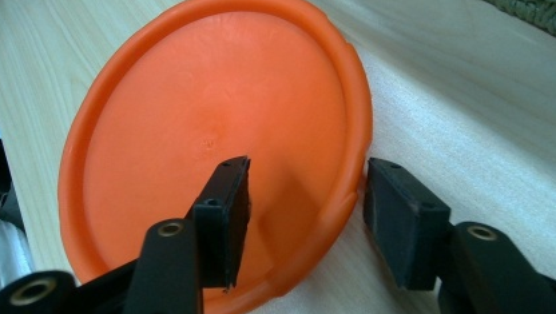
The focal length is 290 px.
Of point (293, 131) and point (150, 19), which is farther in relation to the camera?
point (150, 19)

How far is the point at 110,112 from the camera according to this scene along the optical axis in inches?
6.14

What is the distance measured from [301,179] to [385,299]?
0.052m

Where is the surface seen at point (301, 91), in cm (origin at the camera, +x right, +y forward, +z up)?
(1.0, 12.7, 2.8)

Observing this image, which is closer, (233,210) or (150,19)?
(233,210)

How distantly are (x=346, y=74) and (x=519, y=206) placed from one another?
0.241 feet

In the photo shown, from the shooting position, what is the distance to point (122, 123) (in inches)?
6.03

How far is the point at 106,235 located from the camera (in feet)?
0.438

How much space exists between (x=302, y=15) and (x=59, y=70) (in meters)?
0.192

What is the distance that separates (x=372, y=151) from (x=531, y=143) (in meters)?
0.052

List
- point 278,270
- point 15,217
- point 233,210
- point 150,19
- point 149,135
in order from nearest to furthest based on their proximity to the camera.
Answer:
point 233,210 → point 278,270 → point 149,135 → point 150,19 → point 15,217

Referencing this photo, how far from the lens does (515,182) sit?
3.81 inches

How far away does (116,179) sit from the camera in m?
0.144

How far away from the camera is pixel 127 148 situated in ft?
0.488

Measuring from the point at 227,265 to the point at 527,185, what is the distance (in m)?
0.100

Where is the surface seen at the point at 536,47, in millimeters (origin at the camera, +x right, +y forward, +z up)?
(96, 107, 41)

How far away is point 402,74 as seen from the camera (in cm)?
12.1

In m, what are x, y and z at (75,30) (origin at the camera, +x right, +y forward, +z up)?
(-0.155, 0.221, 0.097)

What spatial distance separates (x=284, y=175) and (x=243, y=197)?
36 millimetres

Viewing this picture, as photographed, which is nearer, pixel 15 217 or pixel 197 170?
pixel 197 170

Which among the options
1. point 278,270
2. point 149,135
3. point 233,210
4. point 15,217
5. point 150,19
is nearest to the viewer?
point 233,210

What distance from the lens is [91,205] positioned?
14.1 centimetres

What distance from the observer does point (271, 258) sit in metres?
0.111
